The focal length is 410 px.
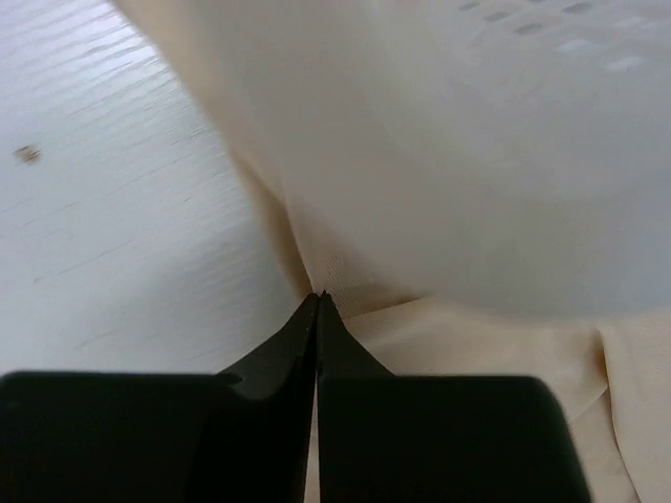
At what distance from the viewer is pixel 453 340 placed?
171 millimetres

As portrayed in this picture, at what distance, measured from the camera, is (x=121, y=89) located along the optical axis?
0.121 m

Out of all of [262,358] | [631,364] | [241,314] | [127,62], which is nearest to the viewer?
[262,358]

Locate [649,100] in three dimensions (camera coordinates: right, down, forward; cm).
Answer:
(10.8, -5.4, 14.0)

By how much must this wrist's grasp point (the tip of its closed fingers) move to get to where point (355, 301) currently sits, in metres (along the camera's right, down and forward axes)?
(0.014, 0.000, 0.010)

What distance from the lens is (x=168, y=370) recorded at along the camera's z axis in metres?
0.166

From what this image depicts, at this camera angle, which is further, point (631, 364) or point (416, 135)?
point (631, 364)

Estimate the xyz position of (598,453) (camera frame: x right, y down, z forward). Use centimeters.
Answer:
(13.7, 10.2, 21.2)

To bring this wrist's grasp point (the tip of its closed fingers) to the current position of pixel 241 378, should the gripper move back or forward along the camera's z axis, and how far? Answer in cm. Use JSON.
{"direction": "back", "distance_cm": 7.4}

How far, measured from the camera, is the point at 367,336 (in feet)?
0.538

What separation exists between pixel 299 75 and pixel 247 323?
92 millimetres

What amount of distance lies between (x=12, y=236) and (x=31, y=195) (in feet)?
0.056

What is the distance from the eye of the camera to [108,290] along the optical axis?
0.148 metres

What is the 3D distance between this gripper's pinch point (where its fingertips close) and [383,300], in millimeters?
27

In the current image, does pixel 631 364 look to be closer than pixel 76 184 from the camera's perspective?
No

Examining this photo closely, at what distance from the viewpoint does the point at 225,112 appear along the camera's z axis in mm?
127

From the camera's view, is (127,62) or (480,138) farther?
(480,138)

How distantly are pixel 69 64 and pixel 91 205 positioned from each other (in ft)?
0.139

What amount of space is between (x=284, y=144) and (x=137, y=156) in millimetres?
47

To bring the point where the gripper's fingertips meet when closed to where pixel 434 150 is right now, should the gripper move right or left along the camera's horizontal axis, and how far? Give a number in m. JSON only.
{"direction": "right", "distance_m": 0.040}

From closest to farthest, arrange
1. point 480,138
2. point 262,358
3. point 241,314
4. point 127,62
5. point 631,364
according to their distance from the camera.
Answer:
point 262,358 < point 127,62 < point 480,138 < point 241,314 < point 631,364

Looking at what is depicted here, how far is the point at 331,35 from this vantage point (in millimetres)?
120

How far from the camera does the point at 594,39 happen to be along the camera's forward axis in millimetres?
129

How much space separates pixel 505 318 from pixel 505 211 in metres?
0.048

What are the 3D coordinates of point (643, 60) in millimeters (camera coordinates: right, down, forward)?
(101, -65, 134)

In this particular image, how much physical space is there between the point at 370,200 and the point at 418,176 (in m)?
0.018

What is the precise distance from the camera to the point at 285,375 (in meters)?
0.078
